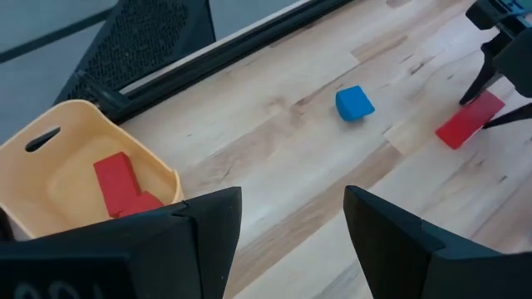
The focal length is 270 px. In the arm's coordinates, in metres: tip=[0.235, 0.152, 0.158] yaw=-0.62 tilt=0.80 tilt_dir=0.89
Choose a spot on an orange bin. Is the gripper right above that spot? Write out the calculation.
Orange bin: at (75, 166)
Spot straight below the gripper: (269, 248)
Offset right in the image ≈ -0.207 m
Offset up in the image ≈ 0.080 m
Image right, in the arm's axes = (cos(yaw), sin(yaw)) = (cos(-0.62), sin(-0.62)) = (0.814, -0.581)
Image up, in the arm's axes = (-sin(yaw), cos(yaw)) = (0.581, 0.814)
Move = offset right * image right + offset up * image up = -0.207 * (0.814, -0.581) + 0.080 * (0.581, 0.814) = (-0.122, 0.185) m
New position = tip + move = (0.235, 0.152) + (-0.122, 0.185) = (0.113, 0.337) m
Distance to move = sqrt((-0.122)^2 + 0.185^2) = 0.222 m
Lined up (within 0.02 m)? 0.222 >= 0.02, so no
